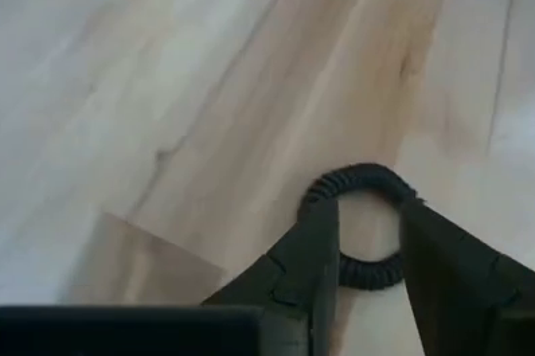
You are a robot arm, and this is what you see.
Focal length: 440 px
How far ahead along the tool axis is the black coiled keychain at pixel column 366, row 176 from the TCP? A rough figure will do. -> Something like 5 cm.
